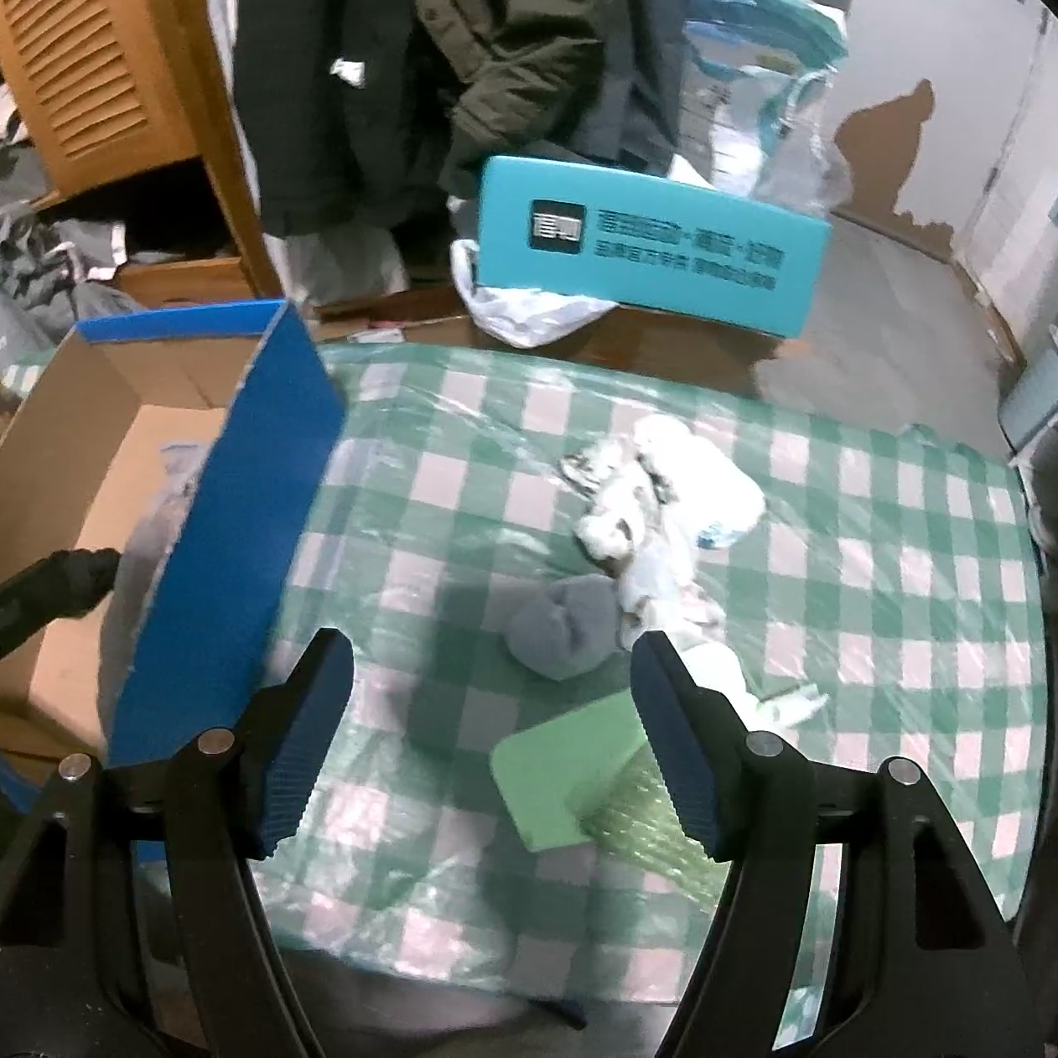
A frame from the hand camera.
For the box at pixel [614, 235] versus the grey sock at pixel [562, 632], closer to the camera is the grey sock.
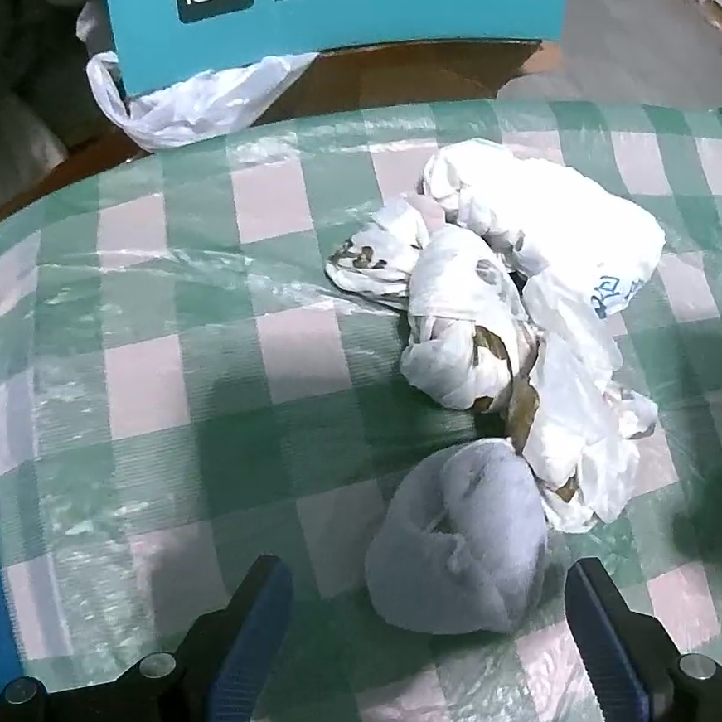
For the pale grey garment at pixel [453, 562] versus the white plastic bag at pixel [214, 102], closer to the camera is the pale grey garment.
